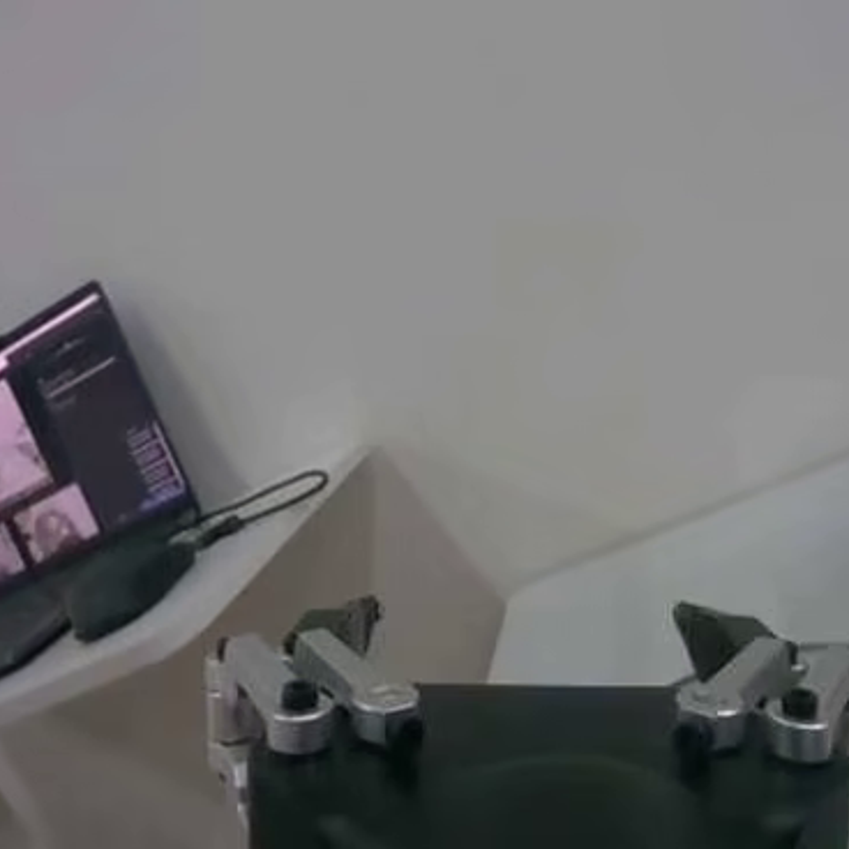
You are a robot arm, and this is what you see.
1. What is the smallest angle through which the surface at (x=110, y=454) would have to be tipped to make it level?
80°
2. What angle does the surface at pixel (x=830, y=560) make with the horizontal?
0°
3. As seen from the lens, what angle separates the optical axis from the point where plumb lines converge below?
80°
